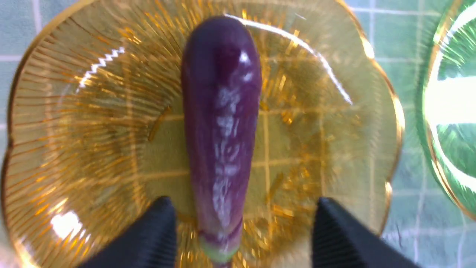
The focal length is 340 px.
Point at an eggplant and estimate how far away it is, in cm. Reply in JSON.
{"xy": [220, 77], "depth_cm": 19.3}
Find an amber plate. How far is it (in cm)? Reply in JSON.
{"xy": [96, 160], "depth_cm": 21.4}
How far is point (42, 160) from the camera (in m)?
0.187
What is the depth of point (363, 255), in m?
0.079
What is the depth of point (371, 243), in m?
0.084
